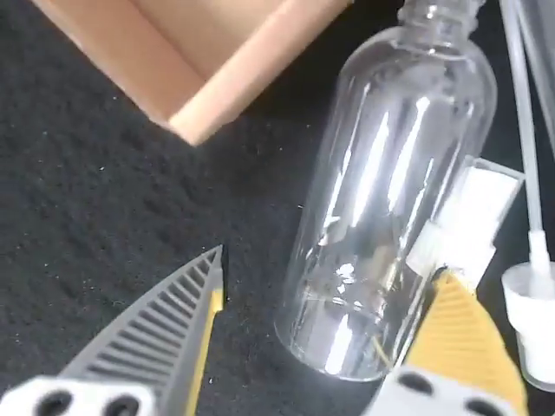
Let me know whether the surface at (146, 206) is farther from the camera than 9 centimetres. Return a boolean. true
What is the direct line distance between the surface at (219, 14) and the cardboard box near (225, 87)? 6.1 centimetres
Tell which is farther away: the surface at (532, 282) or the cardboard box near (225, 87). The surface at (532, 282).
